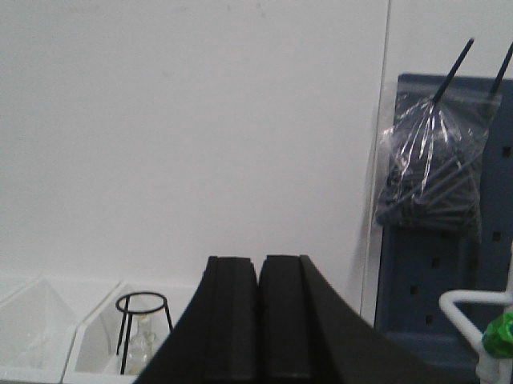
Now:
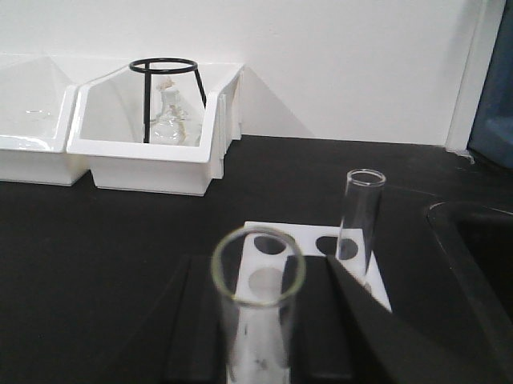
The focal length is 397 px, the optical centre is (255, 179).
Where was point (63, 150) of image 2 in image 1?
[60, 381]
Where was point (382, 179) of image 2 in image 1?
out of view
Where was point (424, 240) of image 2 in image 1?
out of view
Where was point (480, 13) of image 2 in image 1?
[366, 259]
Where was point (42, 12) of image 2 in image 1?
[48, 245]
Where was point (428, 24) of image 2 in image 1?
[332, 264]
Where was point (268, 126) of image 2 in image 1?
hidden
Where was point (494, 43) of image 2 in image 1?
[378, 280]
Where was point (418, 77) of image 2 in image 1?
hidden
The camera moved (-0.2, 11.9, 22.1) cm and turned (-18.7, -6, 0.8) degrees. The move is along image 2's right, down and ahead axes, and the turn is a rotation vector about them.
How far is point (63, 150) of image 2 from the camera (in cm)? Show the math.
Same point in image 1: (60, 381)
Lens distortion: small
Corrected for the turn = (60, 381) rotated by (18.7, 6, -0.8) degrees = (127, 234)
Disparity in y = 234 - 150 = 84 px
Pixels from centre = 234 - 179 = 55 px
Depth = (focal length * move down - pixels from centre * move ahead) / disparity = (397 * 11.9 - 55 * 22.1) / 84 = (4724.3 - 1215.5) / 84 = 3508.8 / 84 = 41.8 cm
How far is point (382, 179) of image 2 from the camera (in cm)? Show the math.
Same point in image 1: out of view, so can't triangulate
Depth ~ 16.8 cm
